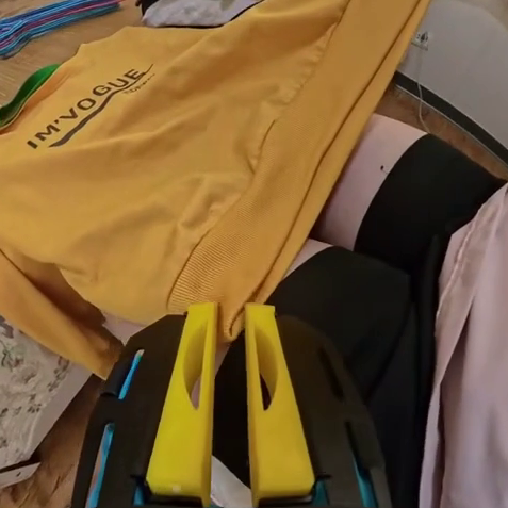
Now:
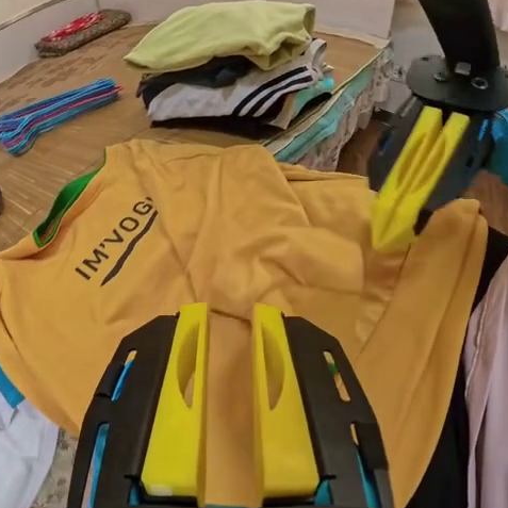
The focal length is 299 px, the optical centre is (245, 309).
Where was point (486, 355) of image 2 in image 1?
[468, 273]
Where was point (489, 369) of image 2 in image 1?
[470, 289]
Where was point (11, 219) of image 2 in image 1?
out of view
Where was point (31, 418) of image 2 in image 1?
out of view
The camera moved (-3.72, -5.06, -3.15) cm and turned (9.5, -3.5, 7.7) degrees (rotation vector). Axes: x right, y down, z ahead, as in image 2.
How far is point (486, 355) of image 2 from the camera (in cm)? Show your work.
In image 1: (468, 273)
Lens distortion: too large to triangulate
Depth ≈ 18.2 cm
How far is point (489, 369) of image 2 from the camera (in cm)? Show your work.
In image 1: (470, 289)
Lens distortion: too large to triangulate
Depth ≈ 17.2 cm
